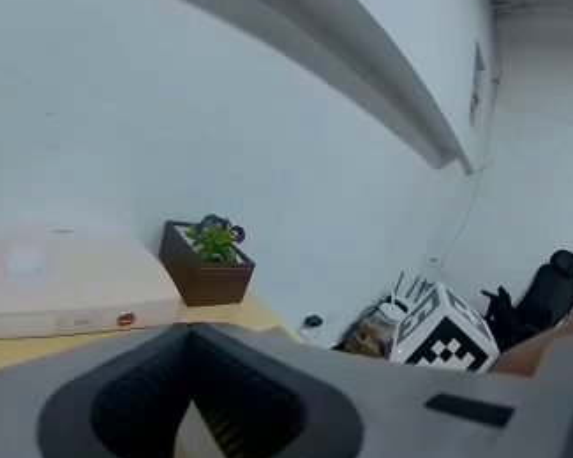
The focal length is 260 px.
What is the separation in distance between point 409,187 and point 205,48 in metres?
1.41

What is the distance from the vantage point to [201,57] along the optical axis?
1.596 ft

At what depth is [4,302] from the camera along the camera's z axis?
0.20 meters

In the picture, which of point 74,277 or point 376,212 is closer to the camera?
point 74,277

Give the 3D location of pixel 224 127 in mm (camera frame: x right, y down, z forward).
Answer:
(-136, -242, 594)

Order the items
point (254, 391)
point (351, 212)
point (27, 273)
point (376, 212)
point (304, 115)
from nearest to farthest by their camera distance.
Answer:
point (254, 391) → point (27, 273) → point (304, 115) → point (351, 212) → point (376, 212)

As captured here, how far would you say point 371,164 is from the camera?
115.2 cm

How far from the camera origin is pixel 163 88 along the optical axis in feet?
1.49

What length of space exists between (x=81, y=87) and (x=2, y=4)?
0.22m

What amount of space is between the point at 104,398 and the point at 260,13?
0.76m

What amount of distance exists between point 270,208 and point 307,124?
28.0 cm

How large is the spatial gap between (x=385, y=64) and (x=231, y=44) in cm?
61.1

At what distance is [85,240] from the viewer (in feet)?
1.33

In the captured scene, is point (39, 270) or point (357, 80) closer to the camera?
point (39, 270)

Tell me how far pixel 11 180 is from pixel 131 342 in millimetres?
495

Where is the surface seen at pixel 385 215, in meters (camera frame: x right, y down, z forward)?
(0.515, -0.062, 1.447)

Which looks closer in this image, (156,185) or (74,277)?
(74,277)

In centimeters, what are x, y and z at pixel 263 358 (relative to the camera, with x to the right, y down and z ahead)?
(-0.6, 4.2, 8.6)

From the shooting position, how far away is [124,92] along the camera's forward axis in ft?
1.31

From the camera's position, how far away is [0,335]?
0.20 meters

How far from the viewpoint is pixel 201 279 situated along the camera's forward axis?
0.46m

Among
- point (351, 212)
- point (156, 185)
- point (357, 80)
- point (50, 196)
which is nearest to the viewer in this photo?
point (50, 196)

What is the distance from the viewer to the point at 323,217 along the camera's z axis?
3.368ft
